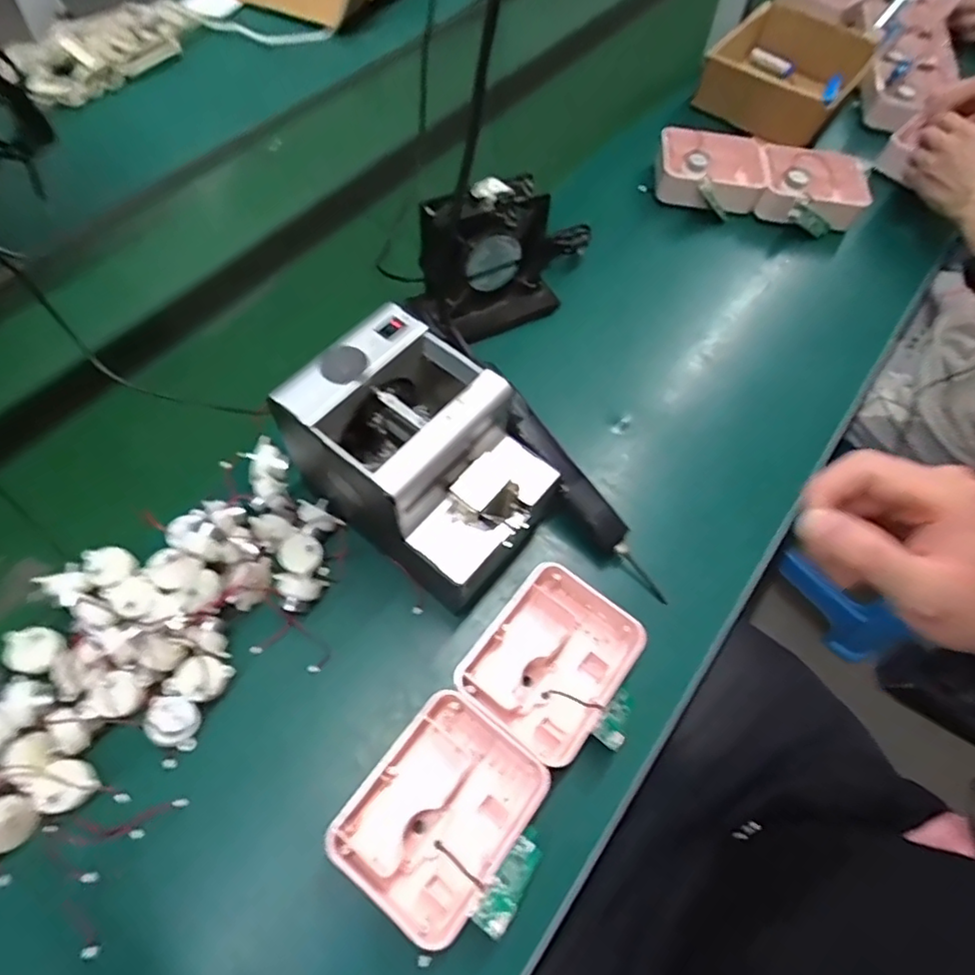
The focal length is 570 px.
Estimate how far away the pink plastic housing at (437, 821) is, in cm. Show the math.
Endpoints: (507, 735), (374, 903)
Physical span ~ 14.9 cm
Span in the image = sqrt((507 - 374)**2 + (903 - 735)**2) = 214 px
Depth = focal length * physical span / span in the image = 570 * 14.9 / 214 = 39.7 cm
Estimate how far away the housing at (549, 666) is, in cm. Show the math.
Endpoints: (612, 601), (508, 732)
Physical span ~ 13.1 cm
Span in the image = sqrt((612 - 508)**2 + (732 - 601)**2) = 167 px
Depth = focal length * physical span / span in the image = 570 * 13.1 / 167 = 44.7 cm
